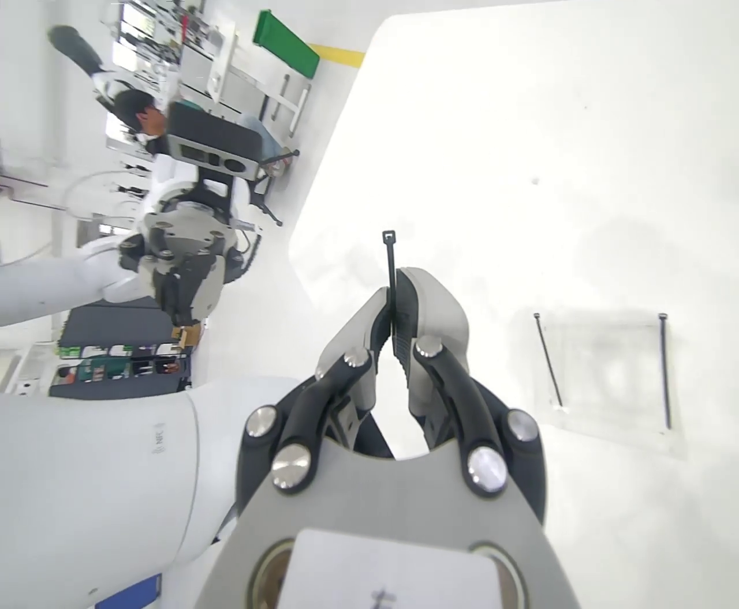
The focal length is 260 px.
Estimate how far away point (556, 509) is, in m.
0.25
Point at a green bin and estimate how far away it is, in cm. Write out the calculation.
Position in the image: (273, 37)
Edge pixels: (276, 56), (295, 35)
Span in the image = sqrt((295 - 276)**2 + (56 - 35)**2) = 28 px
Real span ~ 21.6 cm
Depth = focal length * real span / span in the image = 260 * 21.6 / 28 = 200.6 cm
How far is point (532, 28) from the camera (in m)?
0.32
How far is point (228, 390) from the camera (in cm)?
41.9
